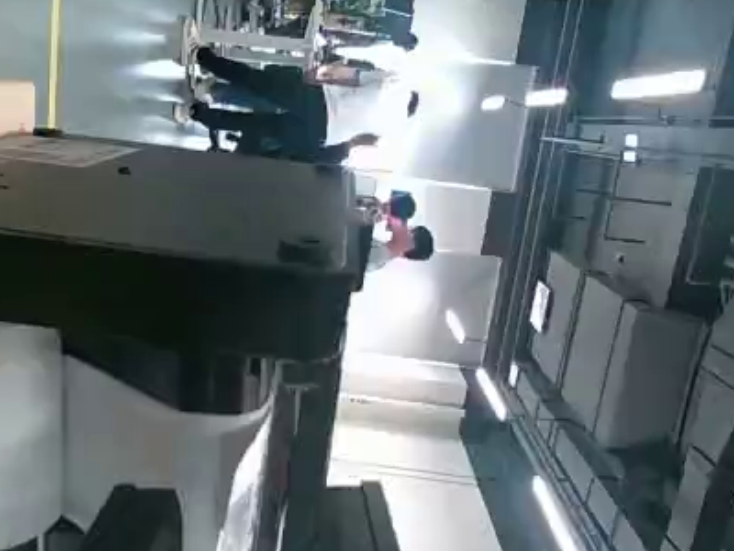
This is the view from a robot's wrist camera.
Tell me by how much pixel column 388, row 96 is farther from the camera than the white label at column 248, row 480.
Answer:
Roughly 13.1 ft.
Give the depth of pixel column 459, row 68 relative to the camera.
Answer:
Roughly 22.0 ft.
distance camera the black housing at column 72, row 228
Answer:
Roughly 0.5 ft.
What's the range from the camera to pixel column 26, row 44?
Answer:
Roughly 6.6 ft.
